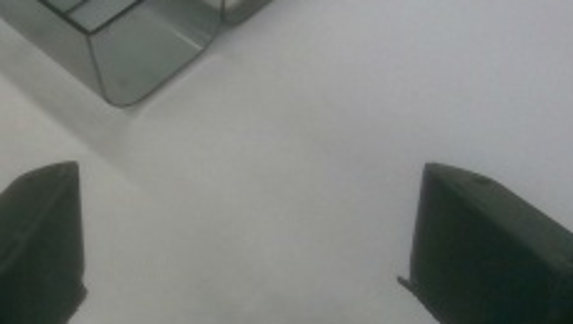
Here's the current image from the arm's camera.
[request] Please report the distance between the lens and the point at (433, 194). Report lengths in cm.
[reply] Approximately 9.3 cm
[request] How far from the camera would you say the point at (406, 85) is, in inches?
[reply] Approximately 8.6 in
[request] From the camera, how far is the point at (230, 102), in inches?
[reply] Approximately 8.1 in
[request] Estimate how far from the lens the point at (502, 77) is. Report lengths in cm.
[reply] Approximately 22.6 cm
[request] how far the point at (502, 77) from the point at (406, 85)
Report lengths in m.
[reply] Approximately 0.039 m
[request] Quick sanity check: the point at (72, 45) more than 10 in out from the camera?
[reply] No
